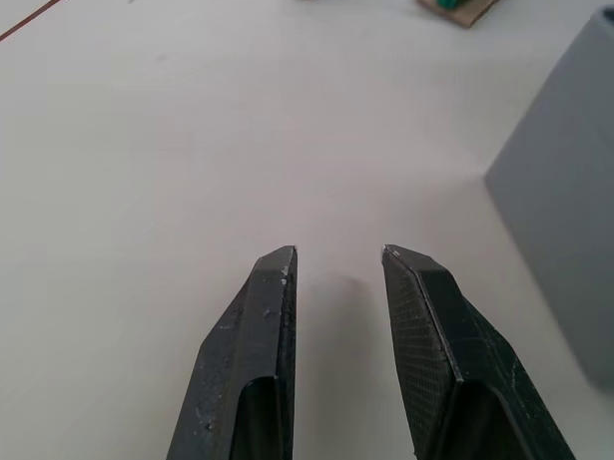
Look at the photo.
<question>Looking at this photo, is the point at (367,290) or the point at (472,28) farther from where the picture was taken?</question>
<answer>point at (472,28)</answer>
<question>Taking the point at (481,169) as the closer one, how much farther is the point at (274,3) (m)? Roughly is fine. Just the number.</question>
<answer>0.04</answer>
<question>What's the spatial distance between the point at (367,290) and the point at (274,3) (m)? Roughly is fine. Just the number.</question>
<answer>0.14</answer>
<question>What's the distance from my viewpoint to the point at (519,213) (m)? Roughly is fine. Just the number.</question>
<answer>0.12</answer>
<question>Estimate depth: the point at (551,129). Measure in m. Roughly is fine. Just the number.</question>
<answer>0.10</answer>
<question>For this image, determine the depth of the point at (237,344). Measure in m. Roughly is fine. Just the number.</question>
<answer>0.06</answer>
<question>I want to know how far the point at (481,169) is from the point at (472,28). Measure in m. Roughly is fine. Just the number.</question>
<answer>0.08</answer>
